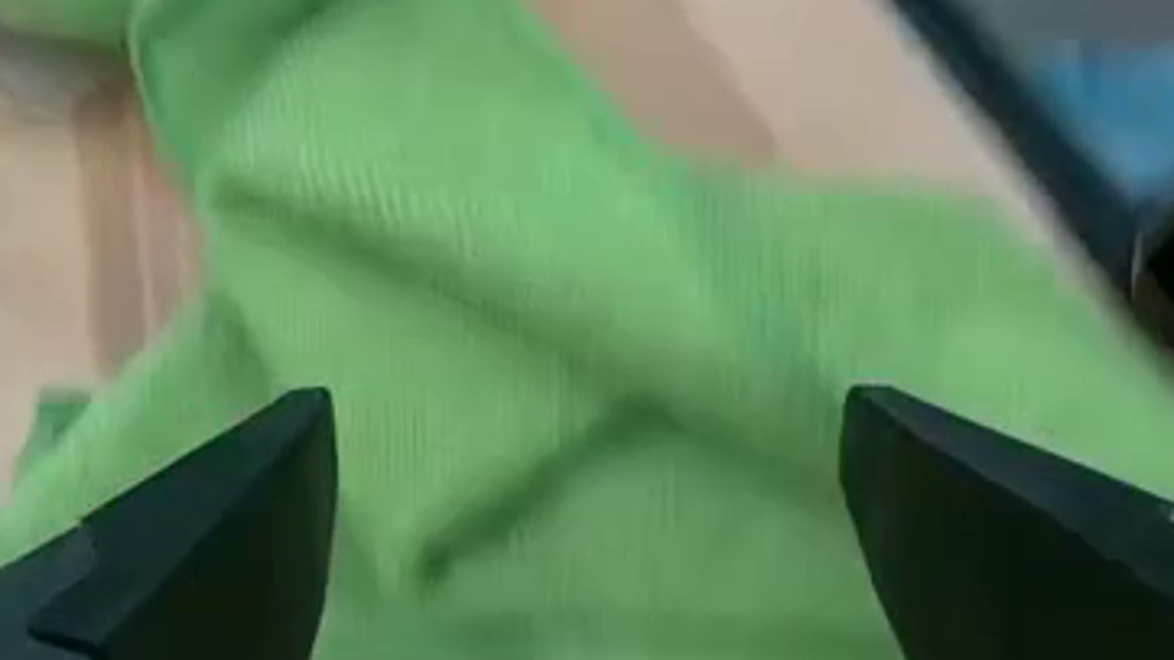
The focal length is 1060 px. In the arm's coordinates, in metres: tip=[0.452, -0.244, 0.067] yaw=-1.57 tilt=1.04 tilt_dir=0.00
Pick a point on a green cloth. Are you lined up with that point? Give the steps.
Green cloth: pixel (587, 313)
Going straight down, the gripper lands at: (569, 597)
Gap right in the image ≈ 0.003 m
Gap up in the image ≈ 0.026 m
Image right, in the arm's axes = (cos(yaw), sin(yaw)) = (cos(-1.57), sin(-1.57)) = (0.001, -1.000)
Image up, in the arm's axes = (-sin(yaw), cos(yaw)) = (1.000, 0.001)
Move = gap right × image right + gap up × image up = 0.003 × (0.001, -1.000) + 0.026 × (1.000, 0.001) = (0.026, -0.003) m
Goal = tip + move = (0.452, -0.244) + (0.026, -0.003) = (0.478, -0.247) m
Length of the move = √(0.026² + (-0.003)²) = 0.026 m
Lined up (within 0.02 m)? 0.026 ≥ 0.02, so no
